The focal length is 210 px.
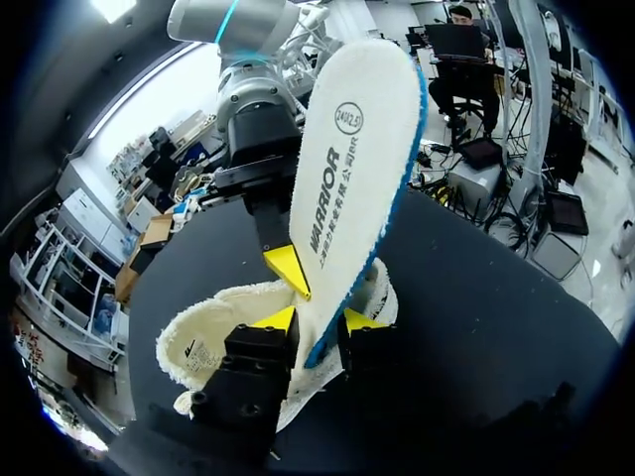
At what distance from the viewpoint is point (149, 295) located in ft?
1.25

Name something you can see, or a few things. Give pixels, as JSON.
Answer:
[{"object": "upright insole", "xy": [357, 169]}]

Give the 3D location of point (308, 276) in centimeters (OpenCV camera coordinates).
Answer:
(-0.7, 2.6, 12.2)

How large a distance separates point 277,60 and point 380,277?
277 millimetres

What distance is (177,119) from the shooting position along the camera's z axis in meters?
3.08

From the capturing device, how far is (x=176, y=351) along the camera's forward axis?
0.269 feet

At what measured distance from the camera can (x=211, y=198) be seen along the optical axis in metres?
0.15

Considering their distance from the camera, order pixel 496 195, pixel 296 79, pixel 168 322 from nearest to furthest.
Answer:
pixel 168 322 → pixel 496 195 → pixel 296 79

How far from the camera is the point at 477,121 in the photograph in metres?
1.46

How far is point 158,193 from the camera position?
317.5 cm

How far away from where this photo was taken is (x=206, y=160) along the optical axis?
1.30 m

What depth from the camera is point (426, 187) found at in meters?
1.22

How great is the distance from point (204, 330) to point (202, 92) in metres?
4.81

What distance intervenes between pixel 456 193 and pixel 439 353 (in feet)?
3.12

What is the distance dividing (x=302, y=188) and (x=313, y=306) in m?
0.07

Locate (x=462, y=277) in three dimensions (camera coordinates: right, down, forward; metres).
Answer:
(0.140, 0.044, 0.167)

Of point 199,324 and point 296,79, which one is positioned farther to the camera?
point 296,79

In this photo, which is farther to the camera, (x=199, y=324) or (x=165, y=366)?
(x=199, y=324)
